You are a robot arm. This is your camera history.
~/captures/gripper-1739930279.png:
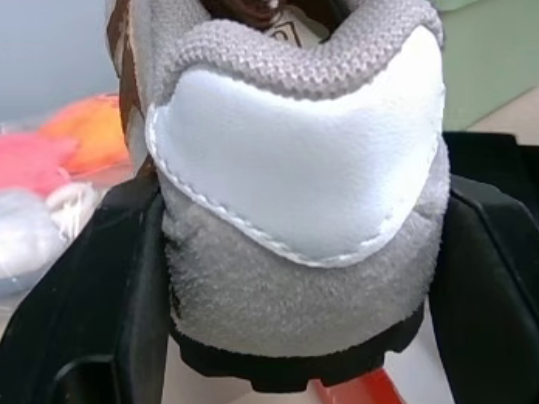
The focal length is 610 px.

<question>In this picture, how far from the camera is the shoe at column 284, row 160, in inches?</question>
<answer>2.9 inches.</answer>
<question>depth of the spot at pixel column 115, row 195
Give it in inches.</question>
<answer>3.3 inches.</answer>
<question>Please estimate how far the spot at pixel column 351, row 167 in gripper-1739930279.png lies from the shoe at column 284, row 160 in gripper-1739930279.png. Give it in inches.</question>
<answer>0.3 inches.</answer>
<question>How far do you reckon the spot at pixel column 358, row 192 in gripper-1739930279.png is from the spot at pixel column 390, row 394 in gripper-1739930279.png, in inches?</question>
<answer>6.5 inches.</answer>
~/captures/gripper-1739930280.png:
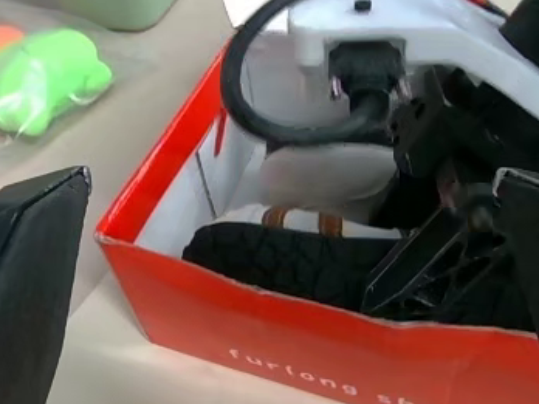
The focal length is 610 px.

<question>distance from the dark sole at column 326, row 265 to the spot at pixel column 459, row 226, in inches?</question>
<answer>2.3 inches.</answer>
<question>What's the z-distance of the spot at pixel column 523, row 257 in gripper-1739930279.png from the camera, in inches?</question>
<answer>2.9 inches.</answer>
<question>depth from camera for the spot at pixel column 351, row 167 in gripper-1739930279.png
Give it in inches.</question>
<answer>2.9 inches.</answer>
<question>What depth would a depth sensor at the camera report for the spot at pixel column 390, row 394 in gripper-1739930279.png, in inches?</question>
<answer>8.7 inches.</answer>
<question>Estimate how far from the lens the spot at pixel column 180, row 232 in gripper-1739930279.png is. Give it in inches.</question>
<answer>3.2 inches.</answer>
